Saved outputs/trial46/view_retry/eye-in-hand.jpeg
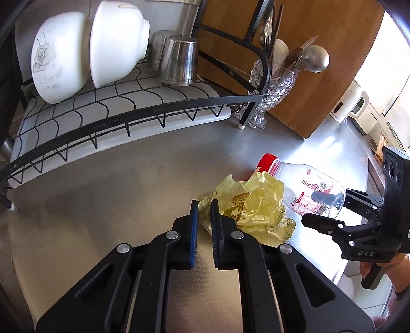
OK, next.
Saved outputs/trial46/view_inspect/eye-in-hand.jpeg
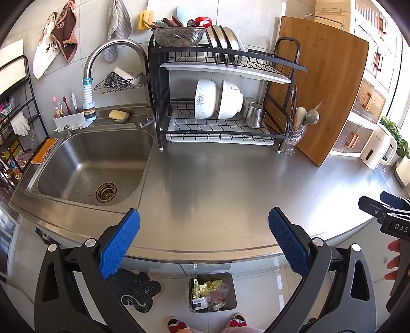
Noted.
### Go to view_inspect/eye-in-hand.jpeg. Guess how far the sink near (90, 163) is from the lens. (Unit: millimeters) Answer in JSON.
{"answer_mm": 687}

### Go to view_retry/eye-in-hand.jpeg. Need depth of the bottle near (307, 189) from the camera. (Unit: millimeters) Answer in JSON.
{"answer_mm": 154}

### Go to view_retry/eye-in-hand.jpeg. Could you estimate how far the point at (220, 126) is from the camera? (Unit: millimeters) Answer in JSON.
{"answer_mm": 249}

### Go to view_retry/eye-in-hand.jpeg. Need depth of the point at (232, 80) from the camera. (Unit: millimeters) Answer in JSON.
{"answer_mm": 291}

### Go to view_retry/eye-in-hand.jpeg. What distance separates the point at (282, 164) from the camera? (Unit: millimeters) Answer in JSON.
{"answer_mm": 175}

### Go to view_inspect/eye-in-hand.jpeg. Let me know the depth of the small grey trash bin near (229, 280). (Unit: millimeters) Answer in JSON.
{"answer_mm": 569}

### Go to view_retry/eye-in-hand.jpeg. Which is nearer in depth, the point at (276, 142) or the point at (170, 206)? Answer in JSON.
{"answer": "point at (170, 206)"}

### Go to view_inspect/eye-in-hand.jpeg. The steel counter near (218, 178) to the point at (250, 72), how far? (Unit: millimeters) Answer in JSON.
{"answer_mm": 297}

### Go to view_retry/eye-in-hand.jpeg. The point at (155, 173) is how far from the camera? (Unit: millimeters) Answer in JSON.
{"answer_mm": 174}

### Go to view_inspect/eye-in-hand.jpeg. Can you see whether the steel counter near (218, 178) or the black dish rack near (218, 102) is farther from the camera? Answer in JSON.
{"answer": "black dish rack"}

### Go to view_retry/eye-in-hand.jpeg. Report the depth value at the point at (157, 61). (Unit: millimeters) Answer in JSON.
{"answer_mm": 230}

